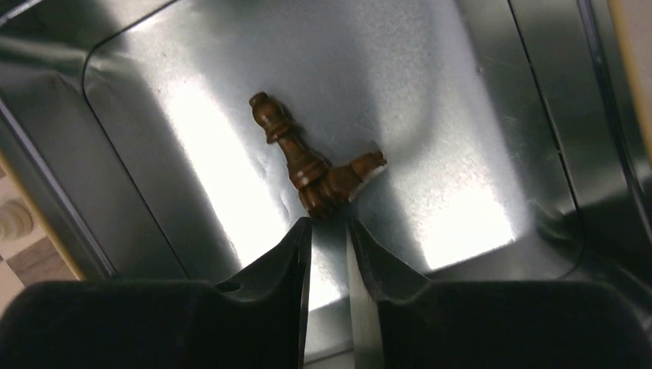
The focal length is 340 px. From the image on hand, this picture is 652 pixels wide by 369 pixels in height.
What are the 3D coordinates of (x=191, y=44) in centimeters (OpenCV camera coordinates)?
(-6.1, -6.3, 14.3)

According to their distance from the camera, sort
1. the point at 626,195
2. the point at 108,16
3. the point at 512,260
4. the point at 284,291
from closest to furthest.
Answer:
1. the point at 284,291
2. the point at 626,195
3. the point at 108,16
4. the point at 512,260

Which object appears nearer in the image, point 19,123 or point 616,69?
point 616,69

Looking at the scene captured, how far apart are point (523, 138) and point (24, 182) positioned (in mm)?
185

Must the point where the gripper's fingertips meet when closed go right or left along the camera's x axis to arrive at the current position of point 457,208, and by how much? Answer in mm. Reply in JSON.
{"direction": "right", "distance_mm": 57}

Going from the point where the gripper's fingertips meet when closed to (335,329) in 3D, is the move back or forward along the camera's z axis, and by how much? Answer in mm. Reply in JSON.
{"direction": "forward", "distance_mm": 21}

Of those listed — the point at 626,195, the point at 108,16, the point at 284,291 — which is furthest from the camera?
the point at 108,16

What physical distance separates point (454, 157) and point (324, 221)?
64mm

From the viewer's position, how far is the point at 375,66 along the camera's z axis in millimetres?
139

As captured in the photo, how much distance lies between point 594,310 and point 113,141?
180mm

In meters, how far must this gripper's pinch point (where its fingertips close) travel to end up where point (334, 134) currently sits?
0.039

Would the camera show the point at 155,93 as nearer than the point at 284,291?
No

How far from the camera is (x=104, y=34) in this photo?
140 millimetres

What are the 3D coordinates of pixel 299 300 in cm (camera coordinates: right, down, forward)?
(-1.1, 3.7, 11.2)

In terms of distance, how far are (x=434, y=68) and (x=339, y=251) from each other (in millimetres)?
91

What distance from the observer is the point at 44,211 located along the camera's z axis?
0.363ft

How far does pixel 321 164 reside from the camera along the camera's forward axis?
0.141m

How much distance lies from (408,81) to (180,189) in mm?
115

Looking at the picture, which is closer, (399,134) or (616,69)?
(616,69)

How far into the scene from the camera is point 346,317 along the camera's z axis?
16.8cm

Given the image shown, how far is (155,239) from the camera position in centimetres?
15.9

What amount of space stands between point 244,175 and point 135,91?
61 millimetres

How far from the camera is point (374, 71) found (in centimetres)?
14.0

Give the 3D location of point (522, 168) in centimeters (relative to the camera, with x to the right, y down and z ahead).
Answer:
(8.2, -0.9, 14.3)

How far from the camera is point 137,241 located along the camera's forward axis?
146 mm

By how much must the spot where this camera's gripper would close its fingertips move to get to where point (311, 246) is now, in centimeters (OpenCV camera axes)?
(-0.8, 1.2, 0.9)

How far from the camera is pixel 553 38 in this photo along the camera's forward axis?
0.113 m
